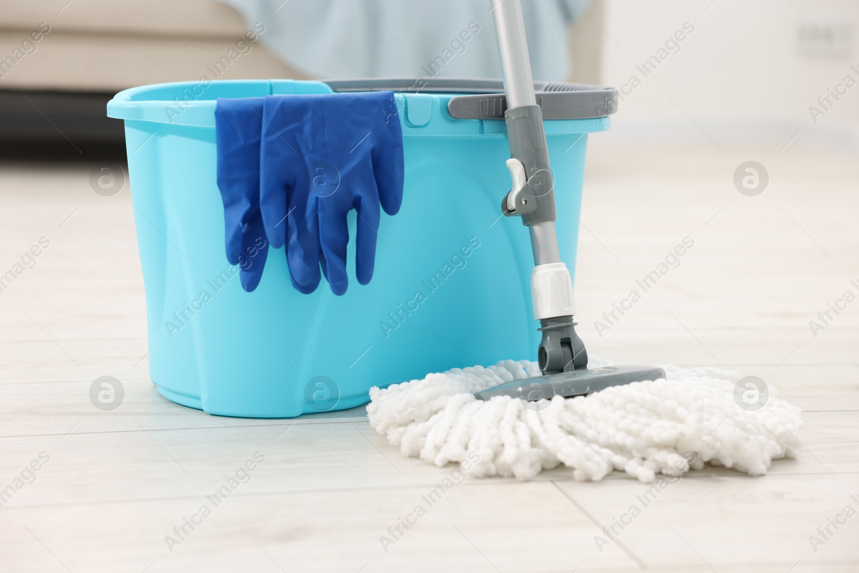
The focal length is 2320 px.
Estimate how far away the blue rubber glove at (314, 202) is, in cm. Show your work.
Edges: (337, 94), (337, 295)
Physical span: about 15.9 cm
Span in the image = 295 - 94 = 201 px
Distance = focal length * physical span / span in the image = 2320 * 15.9 / 201 = 183.5 cm
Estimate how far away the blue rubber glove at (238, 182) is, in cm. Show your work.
Edges: (241, 98), (246, 291)
Physical span: about 15.3 cm
Span in the image = sqrt((246 - 241)^2 + (291 - 98)^2) = 193 px
Distance = focal length * physical span / span in the image = 2320 * 15.3 / 193 = 183.9 cm
